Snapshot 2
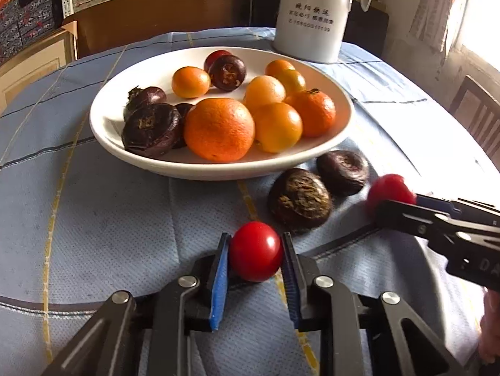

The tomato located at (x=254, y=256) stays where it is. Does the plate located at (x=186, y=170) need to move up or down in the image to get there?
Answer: Down
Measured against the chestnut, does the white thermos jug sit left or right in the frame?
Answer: Right
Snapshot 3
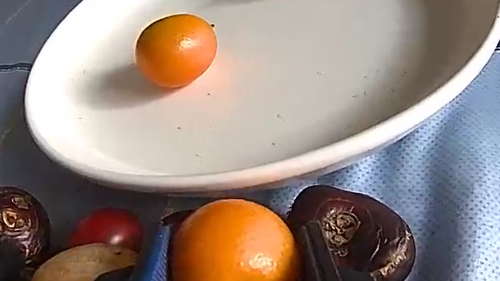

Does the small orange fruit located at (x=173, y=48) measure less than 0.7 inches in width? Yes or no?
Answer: No
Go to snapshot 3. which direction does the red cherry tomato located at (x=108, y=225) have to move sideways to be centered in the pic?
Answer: Right
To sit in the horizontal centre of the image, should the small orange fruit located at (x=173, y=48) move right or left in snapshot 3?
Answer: Right
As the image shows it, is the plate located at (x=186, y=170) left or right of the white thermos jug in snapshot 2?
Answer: Left
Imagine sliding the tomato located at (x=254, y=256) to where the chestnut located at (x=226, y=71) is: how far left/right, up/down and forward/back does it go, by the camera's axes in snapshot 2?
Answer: 1.2 inches to the left, then 6.1 inches up, then 4.3 inches forward
